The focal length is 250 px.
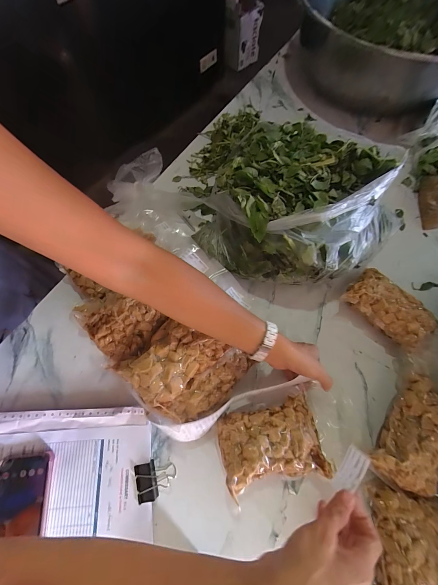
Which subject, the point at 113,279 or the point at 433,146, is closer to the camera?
the point at 113,279

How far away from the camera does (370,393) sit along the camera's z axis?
432mm

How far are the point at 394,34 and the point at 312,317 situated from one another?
83.4 cm

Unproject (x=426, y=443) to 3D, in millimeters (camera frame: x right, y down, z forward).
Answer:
(290, 210, 344)

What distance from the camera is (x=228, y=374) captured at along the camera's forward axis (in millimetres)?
382

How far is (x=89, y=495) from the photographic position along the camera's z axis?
0.379m

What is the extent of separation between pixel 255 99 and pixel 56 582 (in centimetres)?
91.1

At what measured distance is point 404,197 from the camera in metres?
0.573

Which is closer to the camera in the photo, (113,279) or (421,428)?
(113,279)

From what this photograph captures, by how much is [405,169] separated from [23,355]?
916 mm

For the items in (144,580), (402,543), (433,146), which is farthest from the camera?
(433,146)

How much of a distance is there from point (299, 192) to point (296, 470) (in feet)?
1.397

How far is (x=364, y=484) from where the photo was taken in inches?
14.24

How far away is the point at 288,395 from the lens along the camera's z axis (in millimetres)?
412

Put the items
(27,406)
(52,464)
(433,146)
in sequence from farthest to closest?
(433,146), (27,406), (52,464)

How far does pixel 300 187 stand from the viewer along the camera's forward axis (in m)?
0.416

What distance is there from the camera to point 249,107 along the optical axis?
66.1cm

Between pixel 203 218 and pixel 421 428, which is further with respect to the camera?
pixel 203 218

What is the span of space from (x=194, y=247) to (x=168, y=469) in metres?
0.363

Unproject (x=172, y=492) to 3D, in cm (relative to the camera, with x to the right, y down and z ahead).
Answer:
(-7.3, 31.1, 38.3)

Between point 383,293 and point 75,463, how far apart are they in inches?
23.05

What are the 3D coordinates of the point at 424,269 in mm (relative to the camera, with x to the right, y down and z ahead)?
(423, -47, 507)

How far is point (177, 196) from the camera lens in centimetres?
51.9
